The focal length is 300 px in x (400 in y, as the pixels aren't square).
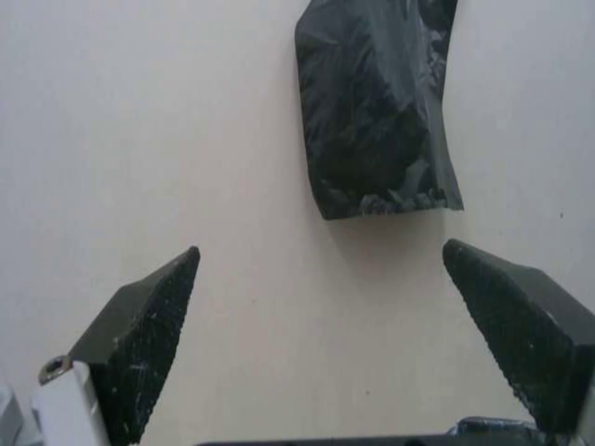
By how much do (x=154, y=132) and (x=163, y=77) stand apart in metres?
0.056

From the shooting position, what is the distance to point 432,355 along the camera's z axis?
1.725 feet

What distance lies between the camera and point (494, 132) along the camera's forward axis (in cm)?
44.2

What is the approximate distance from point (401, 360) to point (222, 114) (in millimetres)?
409

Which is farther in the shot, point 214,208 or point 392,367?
point 392,367

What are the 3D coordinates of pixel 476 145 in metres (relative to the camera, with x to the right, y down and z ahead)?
(0.264, -0.090, 0.441)

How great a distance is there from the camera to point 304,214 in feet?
1.435

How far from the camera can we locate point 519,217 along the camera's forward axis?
1.438ft

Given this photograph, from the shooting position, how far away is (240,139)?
40.6 centimetres

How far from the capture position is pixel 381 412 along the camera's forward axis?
494mm

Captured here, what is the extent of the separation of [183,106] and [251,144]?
0.314 feet

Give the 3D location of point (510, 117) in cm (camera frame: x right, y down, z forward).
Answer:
(31.7, -12.2, 44.4)

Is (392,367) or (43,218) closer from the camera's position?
(43,218)

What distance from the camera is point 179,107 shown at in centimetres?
39.9

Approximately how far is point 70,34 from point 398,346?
23.27 inches

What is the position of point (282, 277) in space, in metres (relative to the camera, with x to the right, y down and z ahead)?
(-0.021, 0.057, 0.451)

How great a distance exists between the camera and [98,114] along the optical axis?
39.9cm

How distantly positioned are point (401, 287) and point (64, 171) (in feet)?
1.649

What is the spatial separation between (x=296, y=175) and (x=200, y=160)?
0.431 feet

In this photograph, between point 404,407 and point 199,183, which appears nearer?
point 199,183

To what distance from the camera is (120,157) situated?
0.405m
